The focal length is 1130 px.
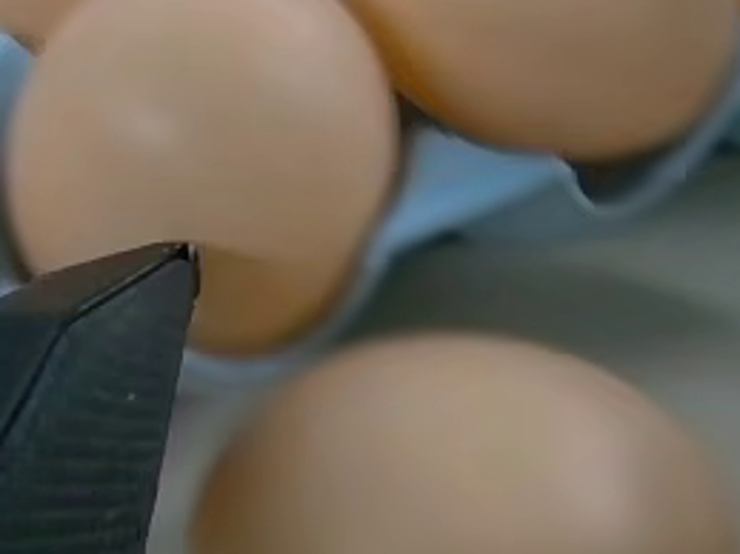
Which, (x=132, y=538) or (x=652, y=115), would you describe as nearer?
(x=132, y=538)

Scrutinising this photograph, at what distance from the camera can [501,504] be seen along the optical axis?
0.298 feet

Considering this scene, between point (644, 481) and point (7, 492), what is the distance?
54 mm

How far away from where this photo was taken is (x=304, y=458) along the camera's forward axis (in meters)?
0.097

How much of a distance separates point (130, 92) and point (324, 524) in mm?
50

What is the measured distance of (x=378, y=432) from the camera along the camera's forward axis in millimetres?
96

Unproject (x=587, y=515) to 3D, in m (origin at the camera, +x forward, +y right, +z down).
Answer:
(0.091, 0.018, 0.019)

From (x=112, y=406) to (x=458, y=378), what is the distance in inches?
1.23

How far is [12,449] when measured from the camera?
0.066 metres

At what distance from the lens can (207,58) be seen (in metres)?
0.116

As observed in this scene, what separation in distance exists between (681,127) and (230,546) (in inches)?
2.91

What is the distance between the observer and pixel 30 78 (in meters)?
0.127

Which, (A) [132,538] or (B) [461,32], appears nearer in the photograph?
(A) [132,538]

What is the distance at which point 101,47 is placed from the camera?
11.9cm

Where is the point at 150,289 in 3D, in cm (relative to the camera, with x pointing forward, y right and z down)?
(9.1, -1.7, 0.1)

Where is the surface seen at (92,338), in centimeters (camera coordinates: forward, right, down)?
(7.8, -1.8, 0.4)

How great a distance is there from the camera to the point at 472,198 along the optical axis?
122 mm

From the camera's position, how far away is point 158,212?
116mm

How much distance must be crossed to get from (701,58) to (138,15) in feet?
0.212

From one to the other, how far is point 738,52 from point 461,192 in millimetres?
43
